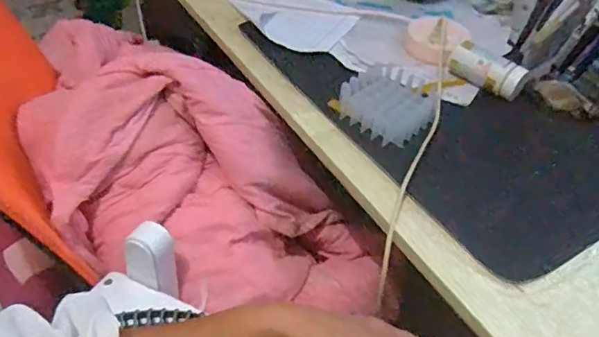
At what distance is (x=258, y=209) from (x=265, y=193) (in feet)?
0.07

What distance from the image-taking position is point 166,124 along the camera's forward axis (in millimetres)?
654

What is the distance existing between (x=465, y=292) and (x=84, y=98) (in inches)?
19.13

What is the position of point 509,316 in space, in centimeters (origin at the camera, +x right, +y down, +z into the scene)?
(19.9, 14.0, 50.3)

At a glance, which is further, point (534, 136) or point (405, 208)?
point (534, 136)

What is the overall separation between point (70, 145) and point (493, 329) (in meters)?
0.49

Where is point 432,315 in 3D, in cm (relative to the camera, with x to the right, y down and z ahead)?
(15.4, 16.9, 61.4)

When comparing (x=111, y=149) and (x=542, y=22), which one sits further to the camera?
(x=542, y=22)

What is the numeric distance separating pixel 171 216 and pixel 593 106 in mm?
615

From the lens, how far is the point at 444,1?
1.01m

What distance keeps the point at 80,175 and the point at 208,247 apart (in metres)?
0.16

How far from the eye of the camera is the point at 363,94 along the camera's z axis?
0.71 metres

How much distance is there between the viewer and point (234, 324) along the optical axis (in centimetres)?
39.6

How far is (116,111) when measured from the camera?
0.61 metres

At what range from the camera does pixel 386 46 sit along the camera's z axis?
86.7 cm

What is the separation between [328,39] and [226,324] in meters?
0.57

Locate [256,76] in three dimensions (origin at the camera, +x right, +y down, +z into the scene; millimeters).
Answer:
(-65, -140, 810)

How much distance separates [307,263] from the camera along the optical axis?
0.70 metres

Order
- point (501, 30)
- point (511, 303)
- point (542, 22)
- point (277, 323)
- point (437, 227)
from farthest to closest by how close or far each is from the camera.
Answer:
point (501, 30), point (542, 22), point (437, 227), point (511, 303), point (277, 323)

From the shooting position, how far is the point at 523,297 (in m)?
0.52

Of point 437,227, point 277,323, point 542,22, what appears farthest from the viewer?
point 542,22

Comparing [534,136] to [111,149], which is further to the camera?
[534,136]

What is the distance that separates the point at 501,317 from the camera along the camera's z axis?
501 millimetres
